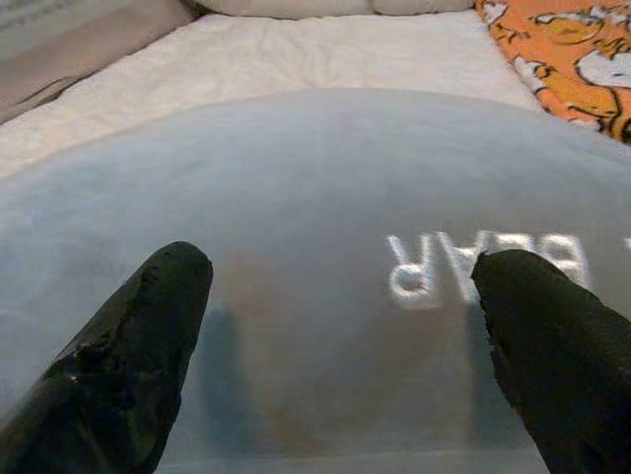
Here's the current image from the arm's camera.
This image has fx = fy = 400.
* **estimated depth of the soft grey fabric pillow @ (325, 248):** 4.9 inches
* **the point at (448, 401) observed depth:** 4.1 inches
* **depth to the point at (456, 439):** 4.0 inches
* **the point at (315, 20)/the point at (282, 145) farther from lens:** the point at (315, 20)
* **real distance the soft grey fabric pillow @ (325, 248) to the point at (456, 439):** 2.5 inches
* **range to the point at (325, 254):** 4.9 inches
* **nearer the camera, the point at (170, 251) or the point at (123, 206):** the point at (170, 251)
